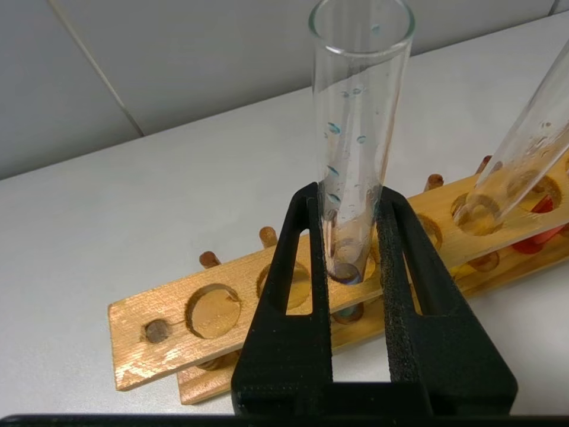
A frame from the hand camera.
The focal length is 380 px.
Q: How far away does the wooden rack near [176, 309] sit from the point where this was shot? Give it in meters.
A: about 0.160 meters
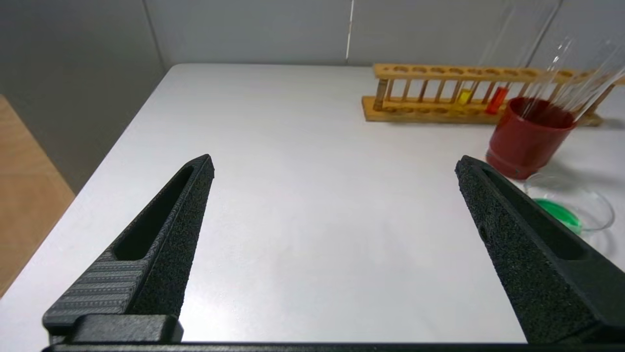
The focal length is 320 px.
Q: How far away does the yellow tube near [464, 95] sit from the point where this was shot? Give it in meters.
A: about 0.527 meters
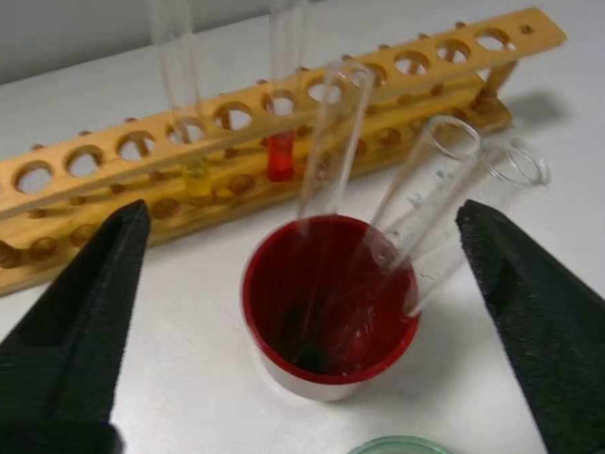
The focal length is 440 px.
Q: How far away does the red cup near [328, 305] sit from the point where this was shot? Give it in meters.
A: about 0.250 meters
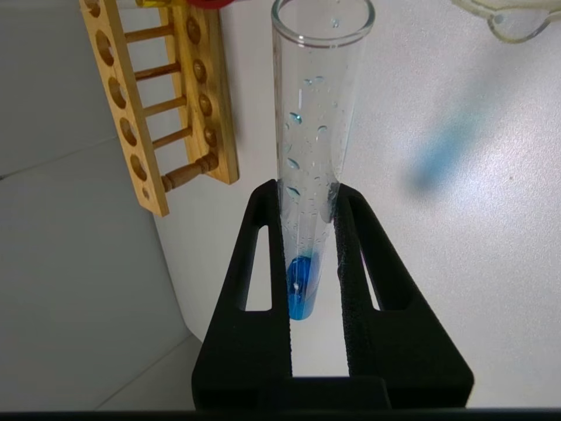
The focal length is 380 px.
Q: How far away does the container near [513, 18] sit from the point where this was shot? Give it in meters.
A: about 0.131 meters
